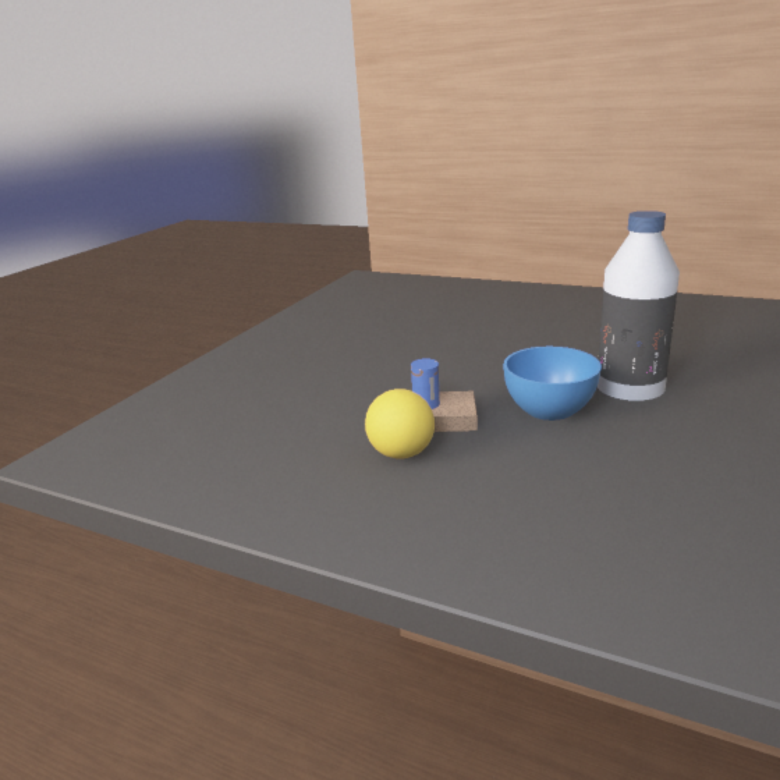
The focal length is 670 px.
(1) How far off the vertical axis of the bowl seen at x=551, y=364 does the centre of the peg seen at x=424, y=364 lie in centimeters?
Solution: 11.3
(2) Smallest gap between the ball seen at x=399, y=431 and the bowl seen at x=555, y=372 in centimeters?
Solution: 8.2
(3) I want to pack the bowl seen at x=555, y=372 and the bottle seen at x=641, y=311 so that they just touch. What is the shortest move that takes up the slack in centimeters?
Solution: 2.0
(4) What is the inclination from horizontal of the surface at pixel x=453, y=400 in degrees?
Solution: 0
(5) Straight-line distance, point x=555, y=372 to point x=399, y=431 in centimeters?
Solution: 19.5
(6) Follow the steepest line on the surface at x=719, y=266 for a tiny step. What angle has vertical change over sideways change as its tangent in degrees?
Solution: 90
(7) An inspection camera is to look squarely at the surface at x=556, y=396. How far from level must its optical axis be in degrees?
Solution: 9
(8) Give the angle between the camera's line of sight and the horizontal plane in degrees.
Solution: 25
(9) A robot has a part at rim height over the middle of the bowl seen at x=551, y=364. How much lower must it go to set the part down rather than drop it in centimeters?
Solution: 4.2
